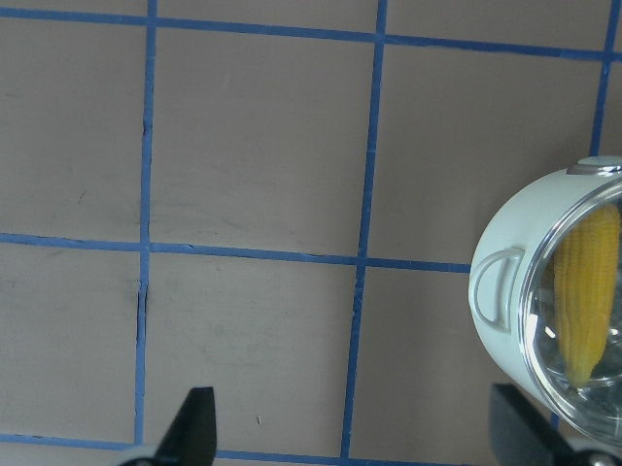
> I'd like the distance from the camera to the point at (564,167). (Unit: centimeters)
Its depth is about 48.7 centimeters.
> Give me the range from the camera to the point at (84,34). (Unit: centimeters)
Somewhere near 47.2 centimeters.
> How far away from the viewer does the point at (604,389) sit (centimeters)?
Roughly 44.6 centimeters.
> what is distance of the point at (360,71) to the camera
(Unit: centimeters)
The depth is 47.6 centimeters.
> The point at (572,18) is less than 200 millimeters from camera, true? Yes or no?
no
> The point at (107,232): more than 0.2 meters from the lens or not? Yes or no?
yes
